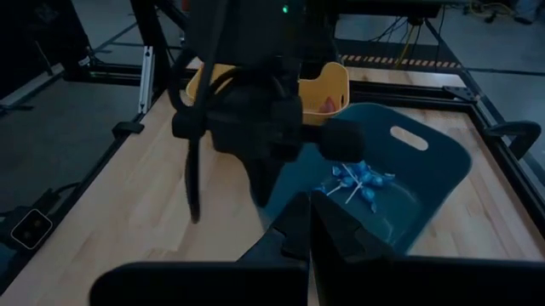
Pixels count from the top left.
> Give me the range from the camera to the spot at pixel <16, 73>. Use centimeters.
around 211.8 centimeters
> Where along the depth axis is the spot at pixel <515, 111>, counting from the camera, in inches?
around 82.9 inches
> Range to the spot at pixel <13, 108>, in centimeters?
around 201.7 centimeters
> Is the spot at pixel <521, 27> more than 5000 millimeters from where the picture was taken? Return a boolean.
false
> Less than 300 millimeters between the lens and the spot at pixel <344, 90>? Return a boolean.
false
